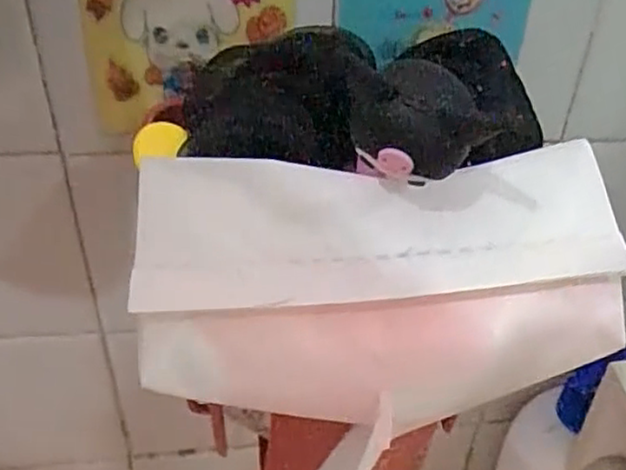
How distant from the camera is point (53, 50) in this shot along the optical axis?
0.842 ft

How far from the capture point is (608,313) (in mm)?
145

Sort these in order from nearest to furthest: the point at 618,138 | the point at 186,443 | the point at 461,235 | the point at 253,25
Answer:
the point at 461,235, the point at 253,25, the point at 618,138, the point at 186,443

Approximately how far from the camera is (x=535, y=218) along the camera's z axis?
144 millimetres

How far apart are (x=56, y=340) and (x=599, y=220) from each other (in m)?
0.30

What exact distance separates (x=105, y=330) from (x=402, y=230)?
25.6 centimetres

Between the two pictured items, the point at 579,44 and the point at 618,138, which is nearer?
the point at 579,44

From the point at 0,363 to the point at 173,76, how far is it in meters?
0.19

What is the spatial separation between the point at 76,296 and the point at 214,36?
0.15 metres

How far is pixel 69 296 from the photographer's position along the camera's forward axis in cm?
34.2

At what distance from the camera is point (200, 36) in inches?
10.09

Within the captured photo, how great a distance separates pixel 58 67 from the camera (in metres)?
0.26

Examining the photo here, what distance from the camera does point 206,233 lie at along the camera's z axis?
5.59 inches

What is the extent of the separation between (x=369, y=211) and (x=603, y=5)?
188 mm

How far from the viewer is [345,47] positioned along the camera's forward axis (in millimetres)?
230

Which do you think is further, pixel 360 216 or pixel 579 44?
pixel 579 44

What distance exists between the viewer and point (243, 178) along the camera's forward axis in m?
0.15

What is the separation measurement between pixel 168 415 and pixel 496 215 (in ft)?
1.03

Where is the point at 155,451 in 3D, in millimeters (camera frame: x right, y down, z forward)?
(-93, 129, 432)

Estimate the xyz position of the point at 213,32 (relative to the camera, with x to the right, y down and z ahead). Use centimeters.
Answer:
(-3.7, -7.5, 25.6)

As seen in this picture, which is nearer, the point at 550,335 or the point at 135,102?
the point at 550,335

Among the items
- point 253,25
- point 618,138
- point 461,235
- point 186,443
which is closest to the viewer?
point 461,235

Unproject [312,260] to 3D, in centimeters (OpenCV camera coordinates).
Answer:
(0.0, 0.5, 14.1)
